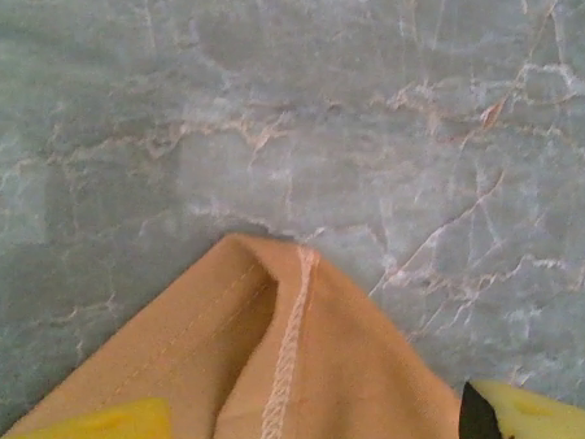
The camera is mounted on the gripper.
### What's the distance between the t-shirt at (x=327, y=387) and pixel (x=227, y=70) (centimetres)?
Around 8.5 centimetres.

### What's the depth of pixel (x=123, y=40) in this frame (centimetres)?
Around 11.1 centimetres.

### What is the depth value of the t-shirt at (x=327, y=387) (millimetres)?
Around 137 millimetres.

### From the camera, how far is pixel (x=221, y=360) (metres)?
Around 0.127 metres.

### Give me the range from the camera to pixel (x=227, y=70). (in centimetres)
Around 11.9 centimetres.

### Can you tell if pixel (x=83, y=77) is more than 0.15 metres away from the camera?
No.

